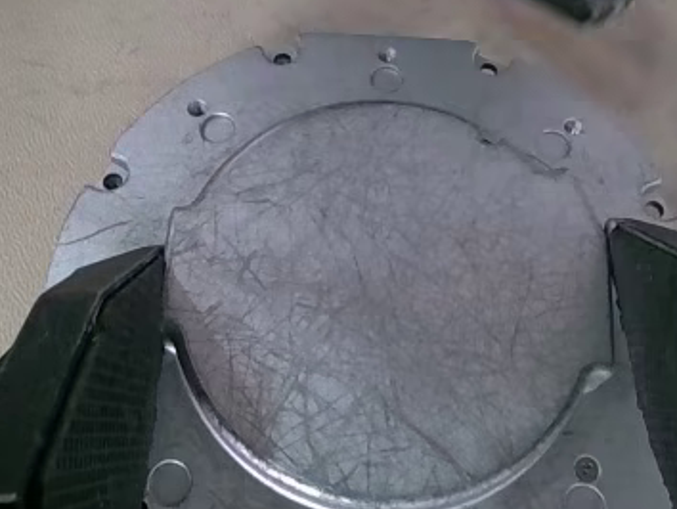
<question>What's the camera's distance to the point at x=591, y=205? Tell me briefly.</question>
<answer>It's roughly 0.110 meters from the lens.</answer>
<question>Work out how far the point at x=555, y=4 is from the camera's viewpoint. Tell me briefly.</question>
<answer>That's 0.100 meters.</answer>
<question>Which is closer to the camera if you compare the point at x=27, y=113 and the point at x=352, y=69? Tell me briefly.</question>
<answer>Should be the point at x=352, y=69.</answer>
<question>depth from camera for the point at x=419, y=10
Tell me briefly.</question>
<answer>0.185 meters from the camera.</answer>
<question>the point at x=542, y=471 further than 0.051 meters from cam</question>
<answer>yes</answer>
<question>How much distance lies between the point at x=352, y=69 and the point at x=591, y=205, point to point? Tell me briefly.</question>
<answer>~0.042 meters</answer>
